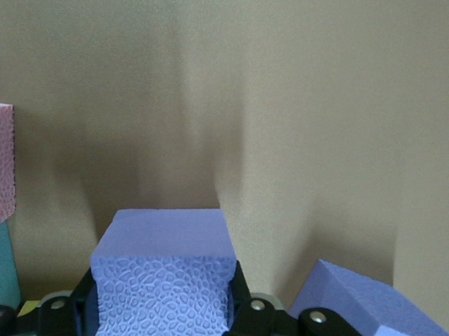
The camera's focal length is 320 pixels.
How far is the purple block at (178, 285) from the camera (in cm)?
13.3
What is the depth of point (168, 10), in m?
0.161
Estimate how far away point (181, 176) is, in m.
0.181
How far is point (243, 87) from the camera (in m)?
0.173
